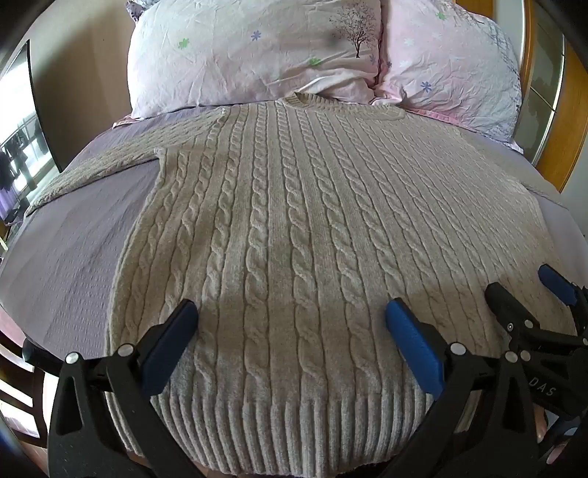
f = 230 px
Input: What is the depth value of the spot at pixel <454, 218>, in cm? No need to be exact.
Output: 16 centimeters
Input: What is the depth value of the spot at pixel <332, 161>, in cm? No need to be exact.
Output: 20 centimeters
Input: What is the depth value of the spot at pixel <111, 198>, in cm? No need to be exact.
Output: 18 centimeters
